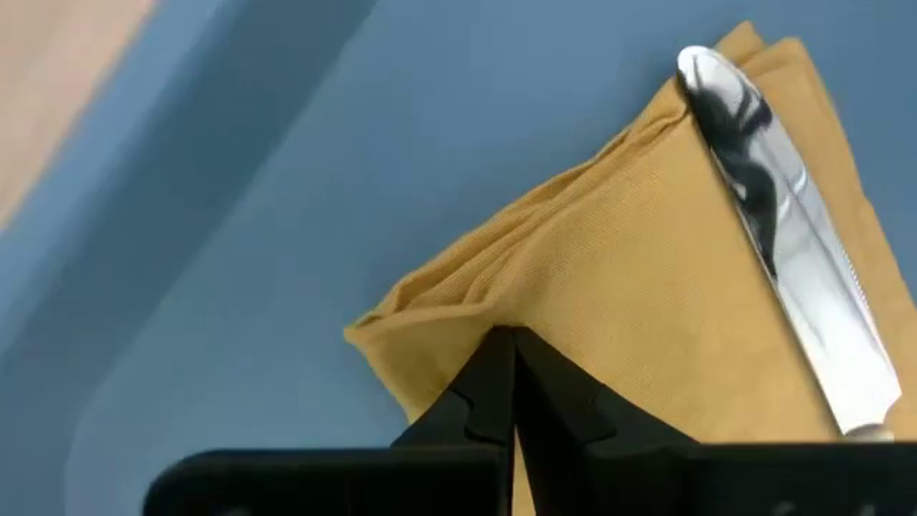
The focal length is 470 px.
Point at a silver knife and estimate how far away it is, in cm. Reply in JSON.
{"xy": [781, 228], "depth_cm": 10.8}
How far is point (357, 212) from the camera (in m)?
0.093
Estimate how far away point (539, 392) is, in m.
0.077
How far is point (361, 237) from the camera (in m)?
0.094
